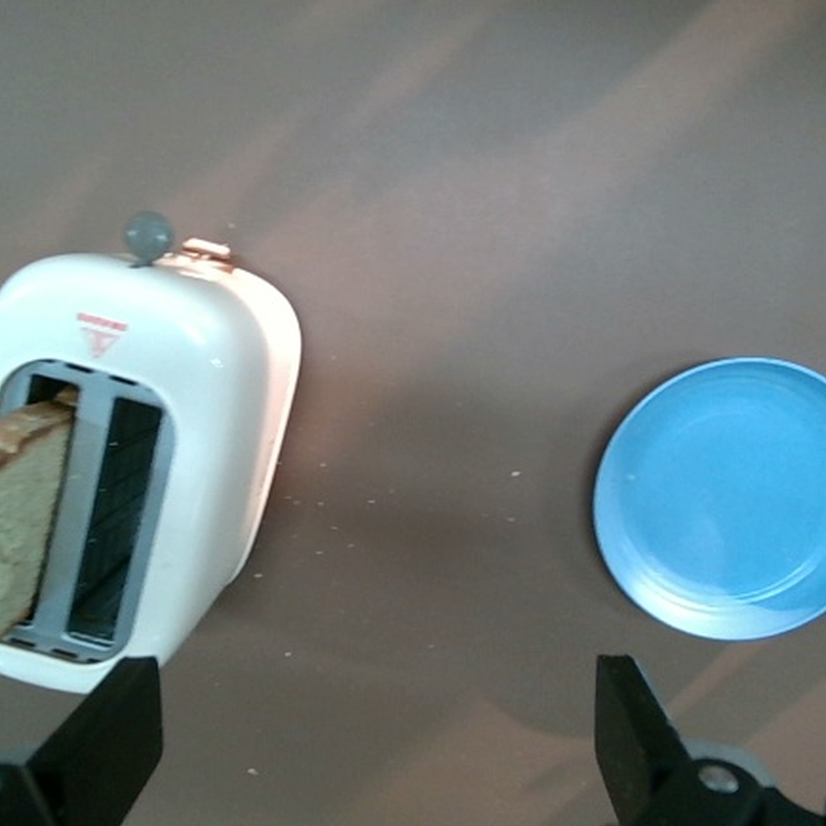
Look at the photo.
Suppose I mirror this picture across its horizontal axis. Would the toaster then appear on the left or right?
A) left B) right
A)
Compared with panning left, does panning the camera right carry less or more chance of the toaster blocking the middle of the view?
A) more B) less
B)
